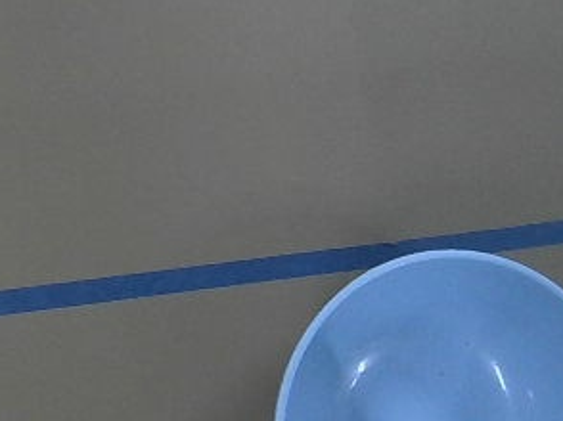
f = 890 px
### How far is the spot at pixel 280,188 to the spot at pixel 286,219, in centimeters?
Approx. 1.3 cm

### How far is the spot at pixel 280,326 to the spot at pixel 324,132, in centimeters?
Approx. 8.5 cm

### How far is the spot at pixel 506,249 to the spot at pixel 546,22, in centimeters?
Approx. 10.7 cm

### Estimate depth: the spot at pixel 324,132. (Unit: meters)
Approx. 0.388 m

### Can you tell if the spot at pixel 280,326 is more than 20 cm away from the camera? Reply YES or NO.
YES

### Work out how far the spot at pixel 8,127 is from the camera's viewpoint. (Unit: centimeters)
Approx. 35.6 cm

